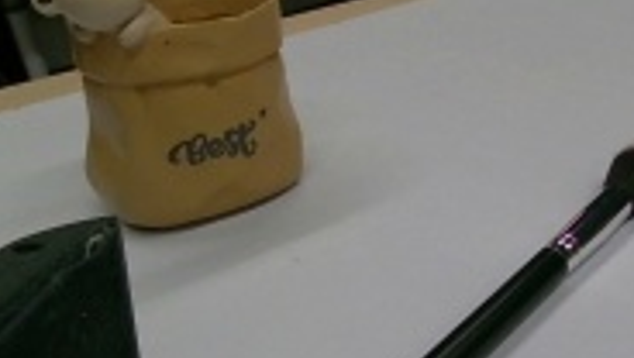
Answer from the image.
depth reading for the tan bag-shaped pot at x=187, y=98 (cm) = 28
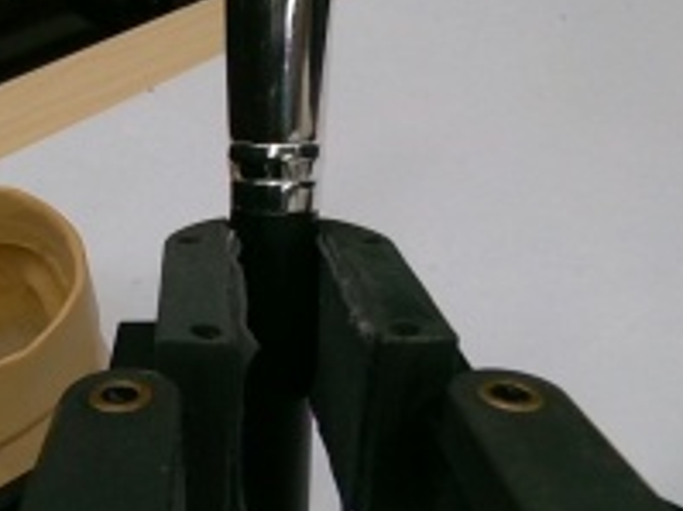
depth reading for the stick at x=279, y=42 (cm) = 8
